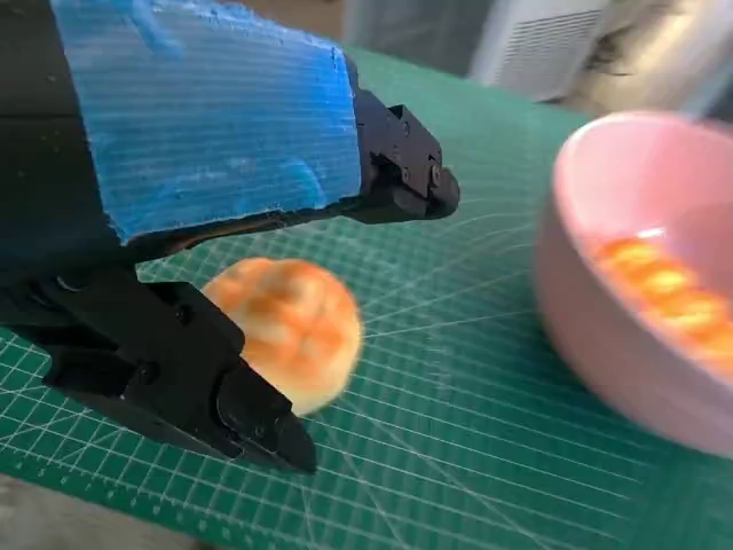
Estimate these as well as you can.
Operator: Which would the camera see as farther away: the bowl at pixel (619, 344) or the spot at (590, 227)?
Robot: spot at (590, 227)
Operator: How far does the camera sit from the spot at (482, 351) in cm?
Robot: 24.4
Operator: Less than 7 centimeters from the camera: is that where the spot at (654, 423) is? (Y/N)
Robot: N
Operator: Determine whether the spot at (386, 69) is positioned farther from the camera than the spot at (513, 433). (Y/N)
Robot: Y
